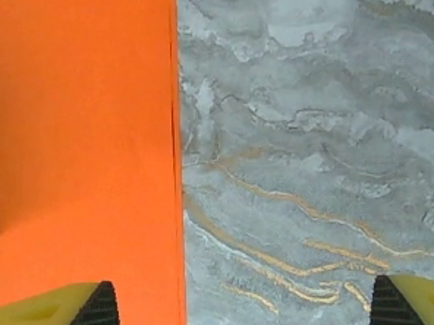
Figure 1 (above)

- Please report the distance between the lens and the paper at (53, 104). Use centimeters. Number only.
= 17.7
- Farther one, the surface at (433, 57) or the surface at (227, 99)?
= surface at (227, 99)
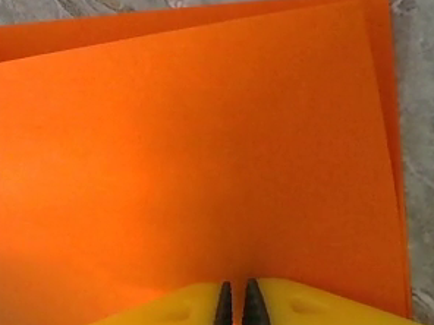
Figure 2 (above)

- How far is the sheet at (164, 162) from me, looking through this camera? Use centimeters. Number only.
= 8.9
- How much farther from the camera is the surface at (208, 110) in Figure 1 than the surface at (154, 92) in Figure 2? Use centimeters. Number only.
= 7.7
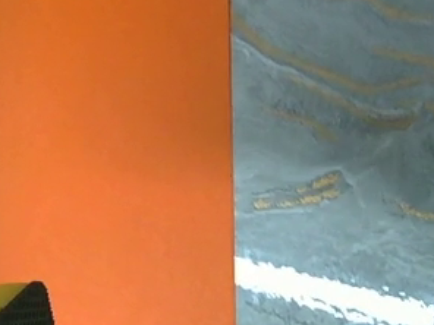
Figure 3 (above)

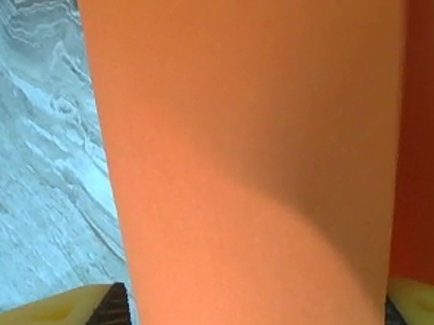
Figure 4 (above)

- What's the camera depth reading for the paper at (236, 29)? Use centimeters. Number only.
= 10.6
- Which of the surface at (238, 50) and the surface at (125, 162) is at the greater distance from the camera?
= surface at (125, 162)
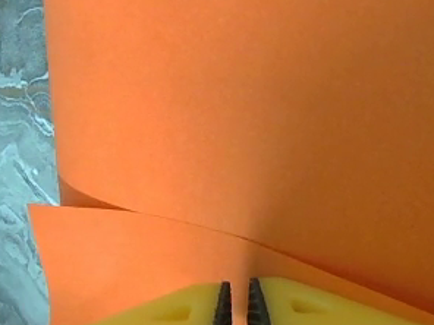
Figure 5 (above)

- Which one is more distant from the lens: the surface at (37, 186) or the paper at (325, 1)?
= surface at (37, 186)
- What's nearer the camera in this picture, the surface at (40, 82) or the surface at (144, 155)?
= surface at (144, 155)
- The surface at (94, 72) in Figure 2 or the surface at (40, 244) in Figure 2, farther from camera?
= surface at (40, 244) in Figure 2
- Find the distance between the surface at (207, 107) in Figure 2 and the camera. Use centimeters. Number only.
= 8.2
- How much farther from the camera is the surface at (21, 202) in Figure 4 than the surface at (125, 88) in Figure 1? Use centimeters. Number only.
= 7.0
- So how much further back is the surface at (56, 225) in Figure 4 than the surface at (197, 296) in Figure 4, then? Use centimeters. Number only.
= 6.4
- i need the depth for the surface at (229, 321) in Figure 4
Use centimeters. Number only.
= 14.7
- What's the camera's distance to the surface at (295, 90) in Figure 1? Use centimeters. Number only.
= 14.8
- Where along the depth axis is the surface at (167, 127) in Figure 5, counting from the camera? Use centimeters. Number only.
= 9.8
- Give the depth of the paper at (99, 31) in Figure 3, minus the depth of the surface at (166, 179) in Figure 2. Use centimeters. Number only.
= 6.0
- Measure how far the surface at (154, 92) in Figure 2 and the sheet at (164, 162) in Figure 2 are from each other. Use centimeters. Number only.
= 1.2
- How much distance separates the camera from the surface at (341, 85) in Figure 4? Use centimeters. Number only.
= 9.4
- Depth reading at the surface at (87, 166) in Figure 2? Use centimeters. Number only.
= 9.5
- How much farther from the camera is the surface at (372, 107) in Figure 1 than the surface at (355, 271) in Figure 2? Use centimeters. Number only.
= 5.5
